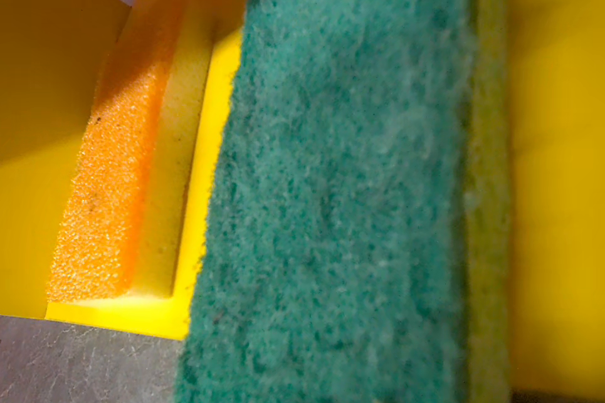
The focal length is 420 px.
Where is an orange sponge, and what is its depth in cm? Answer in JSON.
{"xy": [121, 227], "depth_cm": 14.6}
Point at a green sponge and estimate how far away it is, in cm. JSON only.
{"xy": [330, 363], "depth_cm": 7.2}
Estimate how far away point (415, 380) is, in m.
0.062
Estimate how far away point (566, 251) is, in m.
0.068
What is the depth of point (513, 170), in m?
0.077
